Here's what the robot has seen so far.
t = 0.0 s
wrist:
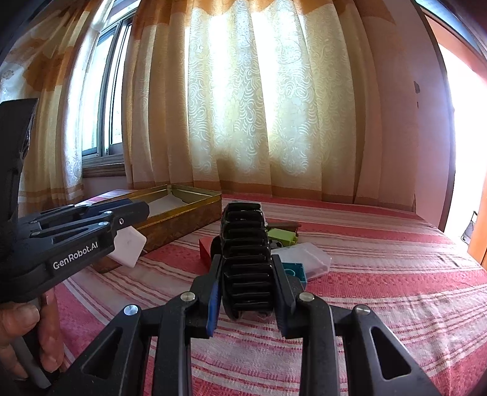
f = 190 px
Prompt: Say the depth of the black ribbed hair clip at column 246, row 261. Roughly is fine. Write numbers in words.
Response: ninety-eight millimetres

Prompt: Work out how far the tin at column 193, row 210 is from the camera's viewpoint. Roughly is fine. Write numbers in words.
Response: three hundred twenty-nine millimetres

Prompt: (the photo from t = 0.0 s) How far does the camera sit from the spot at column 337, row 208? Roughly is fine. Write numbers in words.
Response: four hundred eighty-three millimetres

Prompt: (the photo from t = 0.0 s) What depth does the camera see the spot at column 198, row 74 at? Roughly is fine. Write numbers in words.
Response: four hundred ninety-four millimetres

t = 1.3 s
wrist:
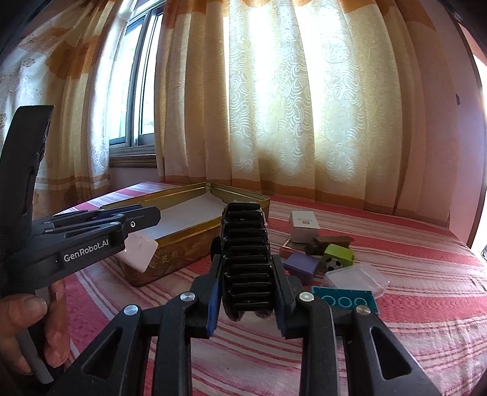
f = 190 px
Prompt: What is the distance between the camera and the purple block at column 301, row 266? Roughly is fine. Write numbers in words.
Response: two hundred fifteen millimetres

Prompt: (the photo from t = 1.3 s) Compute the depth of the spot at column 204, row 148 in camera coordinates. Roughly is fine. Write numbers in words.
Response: six hundred one millimetres

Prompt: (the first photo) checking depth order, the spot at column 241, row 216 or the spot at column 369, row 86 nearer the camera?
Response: the spot at column 241, row 216

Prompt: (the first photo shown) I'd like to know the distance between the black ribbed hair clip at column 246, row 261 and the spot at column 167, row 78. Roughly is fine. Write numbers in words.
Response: six hundred fifty-seven millimetres

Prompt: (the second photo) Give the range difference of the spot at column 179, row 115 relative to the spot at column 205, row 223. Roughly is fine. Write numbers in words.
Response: three hundred thirty-one millimetres

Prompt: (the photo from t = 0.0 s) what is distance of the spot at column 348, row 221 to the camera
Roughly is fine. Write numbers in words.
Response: three hundred ninety-three millimetres

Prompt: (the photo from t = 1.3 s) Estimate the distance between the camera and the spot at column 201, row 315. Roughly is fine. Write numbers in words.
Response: sixty-five millimetres

